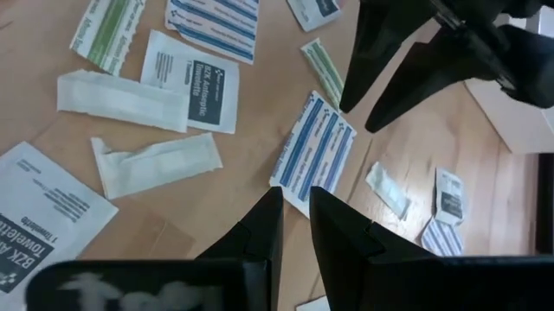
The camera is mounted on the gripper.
Query: Pixel 14,163 and the green-striped strip near 108,33: which is further from the camera?
Result: The green-striped strip near 108,33
Query: please estimate depth for pixel 247,176
Result: About 17.5 centimeters
Query: Which of pixel 215,162 or pixel 318,32 is the shorter distance from the camera?
Result: Pixel 215,162
Query: Depth reading at pixel 534,251?
Result: About 40.3 centimeters
Query: Tell me the distance from the camera to pixel 106,72.
Result: About 14.1 centimeters
Query: distance the green-striped strip near 108,33 and pixel 247,176
Result: About 10.7 centimeters
Query: Find the distance between pixel 284,205 and the camera.
Result: About 18.7 centimeters
